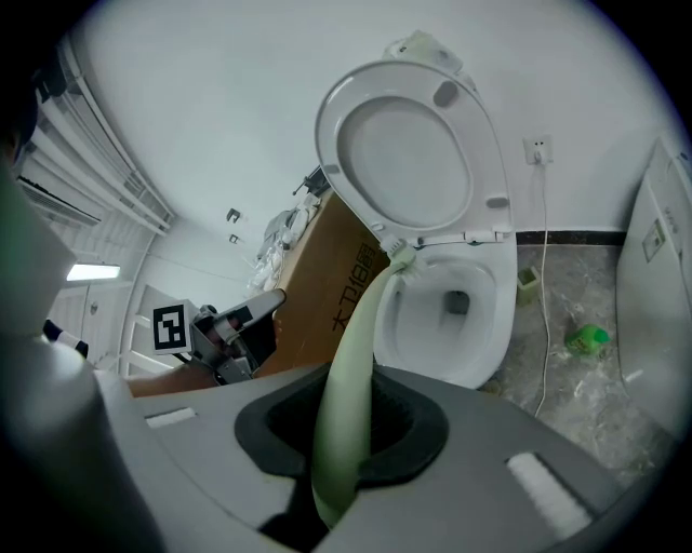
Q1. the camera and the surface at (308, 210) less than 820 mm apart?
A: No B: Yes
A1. B

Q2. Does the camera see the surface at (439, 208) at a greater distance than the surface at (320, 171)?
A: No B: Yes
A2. A

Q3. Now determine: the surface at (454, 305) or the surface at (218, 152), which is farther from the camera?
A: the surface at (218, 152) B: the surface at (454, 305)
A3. A

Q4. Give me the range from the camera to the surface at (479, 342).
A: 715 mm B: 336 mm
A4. B

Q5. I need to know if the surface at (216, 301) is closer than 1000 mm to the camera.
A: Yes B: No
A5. B

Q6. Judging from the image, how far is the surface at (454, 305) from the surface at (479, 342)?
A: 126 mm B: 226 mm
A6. B

